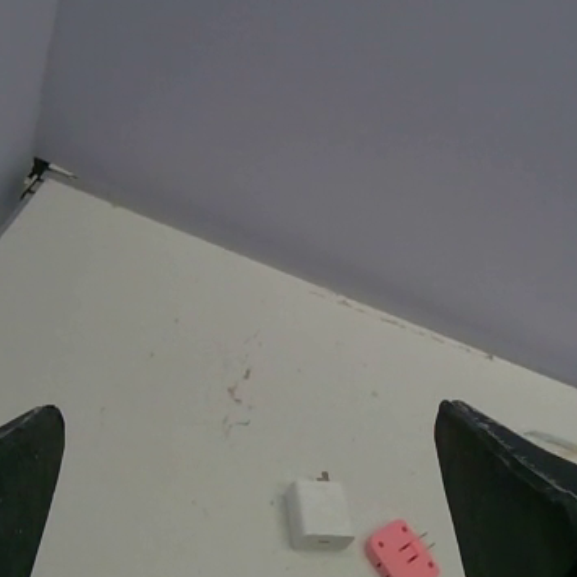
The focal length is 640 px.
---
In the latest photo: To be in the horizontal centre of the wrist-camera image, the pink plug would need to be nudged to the left.
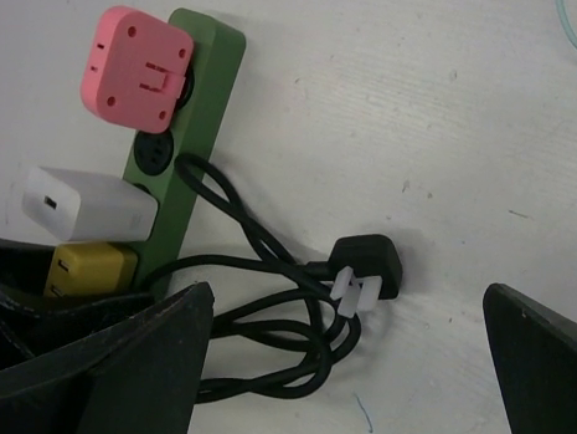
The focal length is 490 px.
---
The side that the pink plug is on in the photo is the left.
